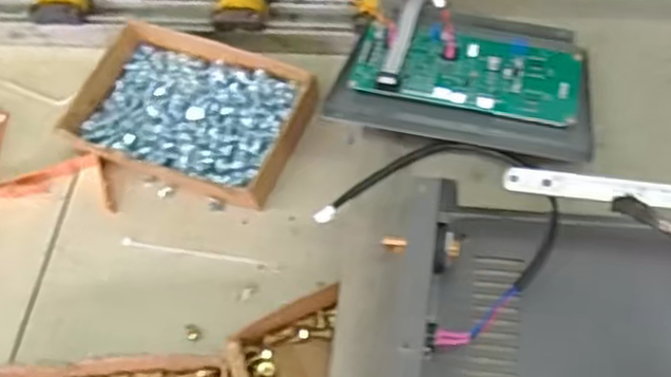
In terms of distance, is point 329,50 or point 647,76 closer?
point 647,76

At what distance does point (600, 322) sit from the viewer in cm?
55.5

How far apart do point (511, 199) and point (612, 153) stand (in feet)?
0.399

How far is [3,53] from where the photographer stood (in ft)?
2.862

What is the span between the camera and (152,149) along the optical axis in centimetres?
74.5

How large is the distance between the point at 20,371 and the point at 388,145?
0.353 meters

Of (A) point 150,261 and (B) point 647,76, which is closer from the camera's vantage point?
(B) point 647,76

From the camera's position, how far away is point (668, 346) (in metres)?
0.535

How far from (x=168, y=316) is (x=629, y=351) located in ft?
1.329

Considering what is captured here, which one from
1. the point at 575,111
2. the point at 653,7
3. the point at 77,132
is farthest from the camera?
the point at 77,132

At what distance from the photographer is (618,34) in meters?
0.683

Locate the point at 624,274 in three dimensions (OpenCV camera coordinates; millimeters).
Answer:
(224, 67, 549)

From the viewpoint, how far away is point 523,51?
0.652 m

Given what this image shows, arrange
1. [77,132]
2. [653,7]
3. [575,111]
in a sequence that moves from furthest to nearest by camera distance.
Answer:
[77,132], [653,7], [575,111]

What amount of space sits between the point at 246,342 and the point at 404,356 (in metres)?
0.189

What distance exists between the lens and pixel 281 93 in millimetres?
760

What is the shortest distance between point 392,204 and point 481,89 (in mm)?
127

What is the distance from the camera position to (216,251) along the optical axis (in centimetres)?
73.0

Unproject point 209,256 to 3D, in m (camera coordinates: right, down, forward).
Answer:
(-0.116, 0.062, 0.728)

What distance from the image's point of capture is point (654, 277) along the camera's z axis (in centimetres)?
54.0

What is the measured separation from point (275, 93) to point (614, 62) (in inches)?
13.41

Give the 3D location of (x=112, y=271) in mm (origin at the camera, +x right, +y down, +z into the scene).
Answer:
(-204, 76, 737)
